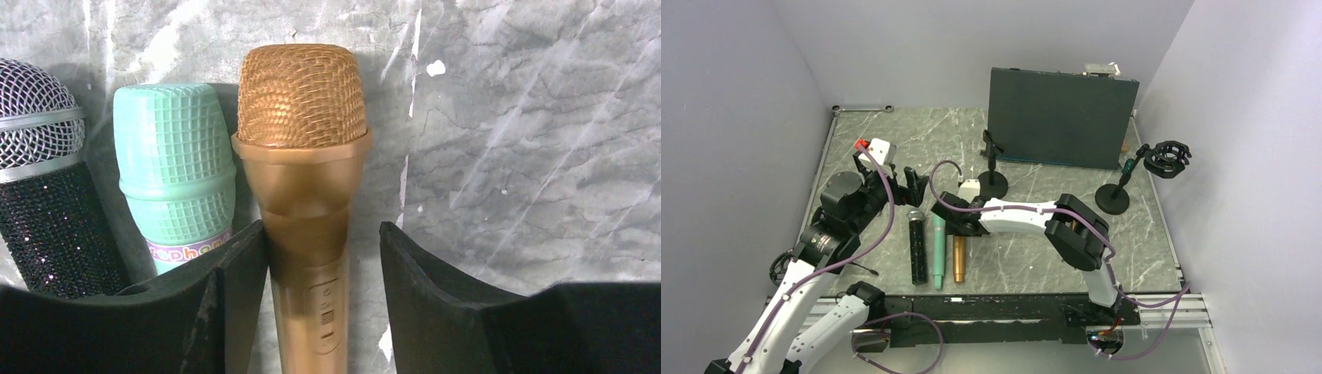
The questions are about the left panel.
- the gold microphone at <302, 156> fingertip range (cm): 5
